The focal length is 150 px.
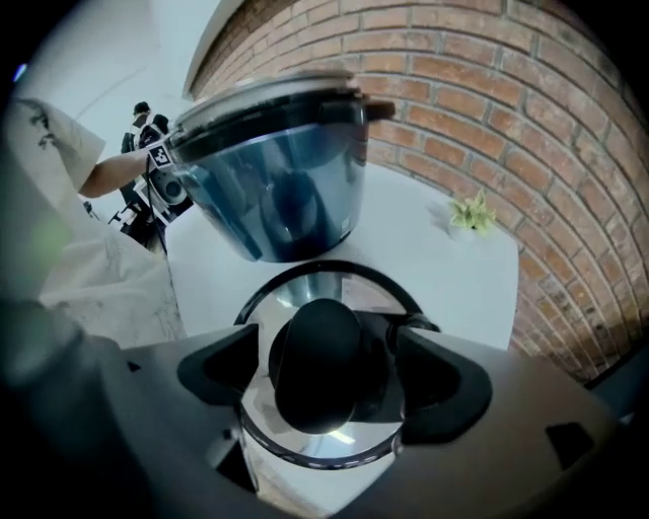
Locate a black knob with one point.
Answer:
(316, 365)

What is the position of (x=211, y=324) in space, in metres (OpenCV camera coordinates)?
(-0.167, 0.104, 0.186)

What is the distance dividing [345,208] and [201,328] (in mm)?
273

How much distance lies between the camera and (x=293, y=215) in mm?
154

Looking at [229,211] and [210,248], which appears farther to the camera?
[210,248]

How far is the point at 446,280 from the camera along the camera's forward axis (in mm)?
195

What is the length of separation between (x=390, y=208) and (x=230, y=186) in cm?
28.2

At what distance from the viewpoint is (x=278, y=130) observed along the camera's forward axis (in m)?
0.086

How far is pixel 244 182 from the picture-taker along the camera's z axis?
112 mm

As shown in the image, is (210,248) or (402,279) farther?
(210,248)

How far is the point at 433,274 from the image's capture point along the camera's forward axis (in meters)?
0.204

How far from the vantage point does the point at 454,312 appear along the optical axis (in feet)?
0.549

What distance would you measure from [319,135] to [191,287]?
0.310m

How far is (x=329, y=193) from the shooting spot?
6.11 inches

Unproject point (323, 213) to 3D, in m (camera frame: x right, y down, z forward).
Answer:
(-0.001, -0.047, 0.171)

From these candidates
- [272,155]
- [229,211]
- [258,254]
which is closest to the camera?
[272,155]

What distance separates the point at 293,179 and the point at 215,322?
0.727ft

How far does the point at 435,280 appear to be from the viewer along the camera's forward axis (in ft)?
0.649
